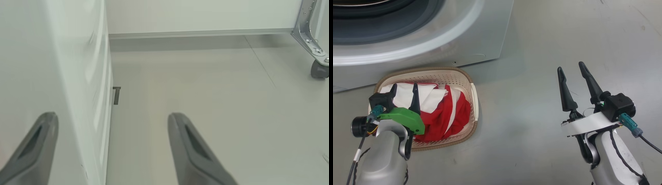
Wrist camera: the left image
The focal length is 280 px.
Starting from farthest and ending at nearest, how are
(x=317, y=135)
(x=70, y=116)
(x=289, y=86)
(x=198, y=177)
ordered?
1. (x=289, y=86)
2. (x=317, y=135)
3. (x=70, y=116)
4. (x=198, y=177)

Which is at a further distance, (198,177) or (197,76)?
(197,76)

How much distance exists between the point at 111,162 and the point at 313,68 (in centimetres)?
60.3

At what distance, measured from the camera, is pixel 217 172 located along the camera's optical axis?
3.26 inches

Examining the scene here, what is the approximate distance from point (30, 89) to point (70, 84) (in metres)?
0.040

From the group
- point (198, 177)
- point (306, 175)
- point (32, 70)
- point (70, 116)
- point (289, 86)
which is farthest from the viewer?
point (289, 86)

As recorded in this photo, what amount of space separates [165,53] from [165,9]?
5.81 inches

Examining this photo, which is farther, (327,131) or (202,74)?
(202,74)

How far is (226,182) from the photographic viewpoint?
0.080 m

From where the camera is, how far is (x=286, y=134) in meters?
0.675

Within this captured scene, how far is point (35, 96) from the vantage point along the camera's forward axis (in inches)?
10.09

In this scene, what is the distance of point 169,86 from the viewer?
31.37 inches

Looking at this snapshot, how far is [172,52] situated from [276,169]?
484 millimetres

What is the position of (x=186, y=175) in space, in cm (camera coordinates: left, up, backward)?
(-0.6, -2.5, -8.9)

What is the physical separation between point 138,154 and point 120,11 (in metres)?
0.448

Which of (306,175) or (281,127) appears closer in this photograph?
(306,175)

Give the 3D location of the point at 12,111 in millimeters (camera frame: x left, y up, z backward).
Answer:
(154, -19, -264)

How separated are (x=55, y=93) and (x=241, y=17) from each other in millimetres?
737

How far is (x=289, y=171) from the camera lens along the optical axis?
1.949 ft

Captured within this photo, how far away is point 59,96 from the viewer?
0.260 metres

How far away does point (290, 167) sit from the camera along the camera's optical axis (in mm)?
603

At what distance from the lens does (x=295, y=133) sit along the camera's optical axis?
67.7cm

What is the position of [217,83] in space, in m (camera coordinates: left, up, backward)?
(-0.139, 0.024, -0.818)
